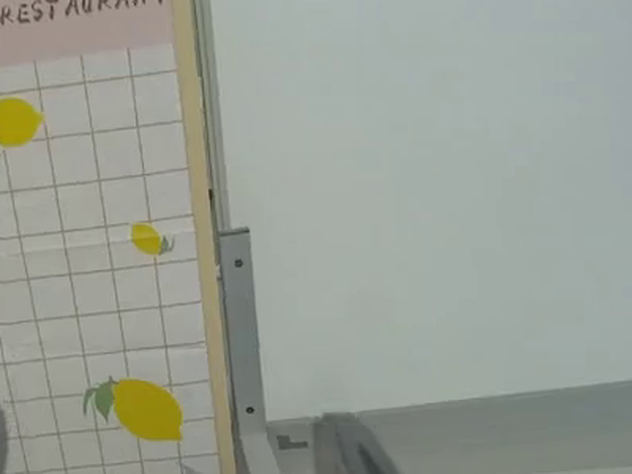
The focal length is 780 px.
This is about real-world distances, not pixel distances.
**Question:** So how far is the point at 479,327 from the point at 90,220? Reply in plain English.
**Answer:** My estimate is 58.1 cm.

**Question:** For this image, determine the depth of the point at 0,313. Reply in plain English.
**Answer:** It's 85.9 cm away.

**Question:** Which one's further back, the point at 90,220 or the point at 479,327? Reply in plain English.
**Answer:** The point at 479,327 is the more distant one.

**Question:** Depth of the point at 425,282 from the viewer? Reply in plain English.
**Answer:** Maybe 113.2 cm.

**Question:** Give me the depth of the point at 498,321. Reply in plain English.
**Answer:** Its depth is about 116.4 cm.

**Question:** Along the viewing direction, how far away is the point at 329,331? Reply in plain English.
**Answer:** The point at 329,331 sits about 112.5 cm away.

